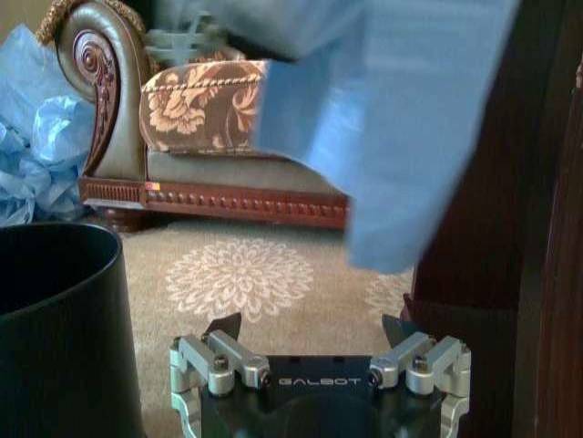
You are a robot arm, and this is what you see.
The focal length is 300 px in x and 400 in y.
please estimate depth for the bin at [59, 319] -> 10.1 inches
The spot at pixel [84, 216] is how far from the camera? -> 49.1 inches
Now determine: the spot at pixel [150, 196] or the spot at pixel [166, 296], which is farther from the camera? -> The spot at pixel [150, 196]
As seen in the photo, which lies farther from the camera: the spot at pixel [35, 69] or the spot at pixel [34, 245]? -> The spot at pixel [35, 69]
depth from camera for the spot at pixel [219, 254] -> 39.3 inches
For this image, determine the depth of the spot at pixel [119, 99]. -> 39.5 inches
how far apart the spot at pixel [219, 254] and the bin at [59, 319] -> 29.3 inches
